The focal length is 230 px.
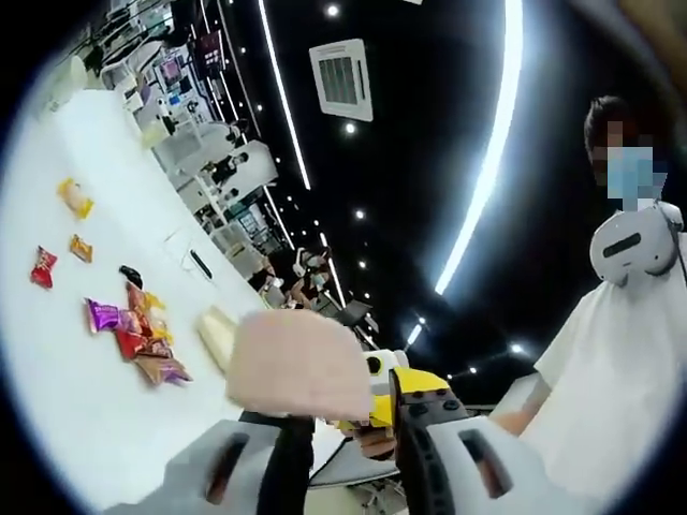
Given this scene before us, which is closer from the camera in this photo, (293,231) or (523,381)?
(523,381)

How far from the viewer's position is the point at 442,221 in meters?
2.60

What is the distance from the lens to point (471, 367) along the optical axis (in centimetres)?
376.4

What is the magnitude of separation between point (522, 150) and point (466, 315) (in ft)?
8.73

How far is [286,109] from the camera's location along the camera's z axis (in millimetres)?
3160

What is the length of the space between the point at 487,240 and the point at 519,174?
3.005 ft

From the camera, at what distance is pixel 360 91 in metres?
1.79

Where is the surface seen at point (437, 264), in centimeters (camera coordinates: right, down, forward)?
(129.8, 0.7, 316.0)

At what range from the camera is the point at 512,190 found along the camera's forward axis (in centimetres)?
162.4

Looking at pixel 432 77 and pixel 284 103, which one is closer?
pixel 432 77

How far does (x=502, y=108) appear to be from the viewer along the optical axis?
96.8 cm

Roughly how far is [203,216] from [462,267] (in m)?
3.71

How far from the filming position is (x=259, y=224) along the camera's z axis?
184.56 inches

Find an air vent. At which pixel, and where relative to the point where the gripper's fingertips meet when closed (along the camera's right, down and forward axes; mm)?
[342,78], offset (-60, -1992, 1674)

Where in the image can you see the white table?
(64, 386)

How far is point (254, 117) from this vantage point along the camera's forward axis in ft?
14.84

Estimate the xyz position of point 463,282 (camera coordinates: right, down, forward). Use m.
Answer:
(1.622, 0.265, 2.933)

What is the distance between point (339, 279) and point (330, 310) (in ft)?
2.46

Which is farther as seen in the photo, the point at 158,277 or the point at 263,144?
the point at 263,144
